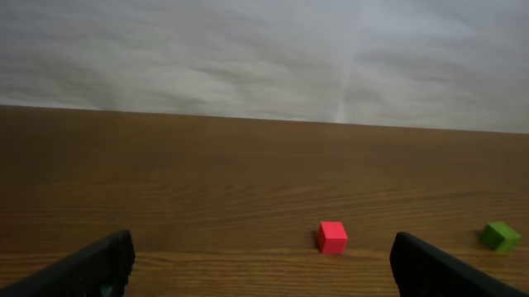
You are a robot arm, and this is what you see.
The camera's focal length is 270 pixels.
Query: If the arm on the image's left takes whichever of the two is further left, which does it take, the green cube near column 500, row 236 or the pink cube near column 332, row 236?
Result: the pink cube
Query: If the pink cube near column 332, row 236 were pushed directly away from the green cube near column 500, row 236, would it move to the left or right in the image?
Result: left
